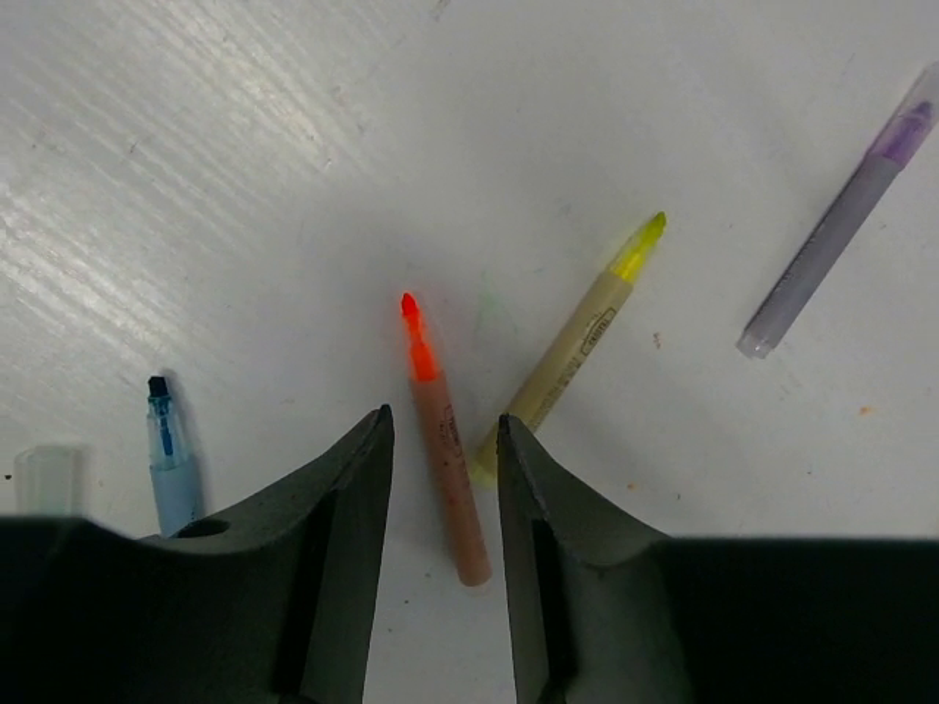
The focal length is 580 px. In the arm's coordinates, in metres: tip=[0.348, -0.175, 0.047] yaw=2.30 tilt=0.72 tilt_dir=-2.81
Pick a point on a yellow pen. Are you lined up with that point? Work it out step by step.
Yellow pen: pixel (571, 352)
Where the gripper would land if it went straight down: (416, 390)
Error right in the image: about 0.051 m
Error up in the image: about 0.009 m
Image right, in the arm's axes = (cos(yaw), sin(yaw)) = (cos(2.30), sin(2.30)) = (-0.666, 0.746)
Image up, in the arm's axes = (-sin(yaw), cos(yaw)) = (-0.746, -0.666)
Move = error right * image right + error up * image up = 0.051 * (-0.666, 0.746) + 0.009 * (-0.746, -0.666) = (-0.041, 0.032) m
New position = tip + move = (0.348, -0.175) + (-0.041, 0.032) = (0.307, -0.143) m
Length of the move = sqrt((-0.041)^2 + 0.032^2) = 0.052 m
Lined up (within 0.02 m)? 0.052 >= 0.02, so no
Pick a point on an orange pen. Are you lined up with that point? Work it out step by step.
Orange pen: pixel (442, 439)
Where the gripper would land if it went straight down: (416, 390)
Error right in the image: about 0.009 m
Error up in the image: about -0.017 m
Image right, in the arm's axes = (cos(yaw), sin(yaw)) = (cos(2.30), sin(2.30)) = (-0.666, 0.746)
Image up, in the arm's axes = (-sin(yaw), cos(yaw)) = (-0.746, -0.666)
Move = error right * image right + error up * image up = 0.009 * (-0.666, 0.746) + (-0.017) * (-0.746, -0.666) = (0.007, 0.018) m
New position = tip + move = (0.348, -0.175) + (0.007, 0.018) = (0.355, -0.157) m
Length of the move = sqrt(0.007^2 + 0.018^2) = 0.019 m
Lined up (within 0.02 m)? 0.019 < 0.02, so yes
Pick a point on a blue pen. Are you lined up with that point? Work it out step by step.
Blue pen: pixel (165, 458)
Where the gripper would land if it went straight down: (416, 390)
Error right in the image: about -0.073 m
Error up in the image: about -0.015 m
Image right, in the arm's axes = (cos(yaw), sin(yaw)) = (cos(2.30), sin(2.30)) = (-0.666, 0.746)
Image up, in the arm's axes = (-sin(yaw), cos(yaw)) = (-0.746, -0.666)
Move = error right * image right + error up * image up = -0.073 * (-0.666, 0.746) + (-0.015) * (-0.746, -0.666) = (0.060, -0.044) m
New position = tip + move = (0.348, -0.175) + (0.060, -0.044) = (0.408, -0.219) m
Length of the move = sqrt(0.060^2 + (-0.044)^2) = 0.074 m
Lined up (within 0.02 m)? 0.074 >= 0.02, so no
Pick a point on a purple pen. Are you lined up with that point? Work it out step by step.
Purple pen: pixel (837, 248)
Where the gripper would land if it went straight down: (416, 390)
Error right in the image: about 0.160 m
Error up in the image: about 0.044 m
Image right, in the arm's axes = (cos(yaw), sin(yaw)) = (cos(2.30), sin(2.30)) = (-0.666, 0.746)
Image up, in the arm's axes = (-sin(yaw), cos(yaw)) = (-0.746, -0.666)
Move = error right * image right + error up * image up = 0.160 * (-0.666, 0.746) + 0.044 * (-0.746, -0.666) = (-0.139, 0.090) m
New position = tip + move = (0.348, -0.175) + (-0.139, 0.090) = (0.209, -0.085) m
Length of the move = sqrt((-0.139)^2 + 0.090^2) = 0.166 m
Lined up (within 0.02 m)? 0.166 >= 0.02, so no
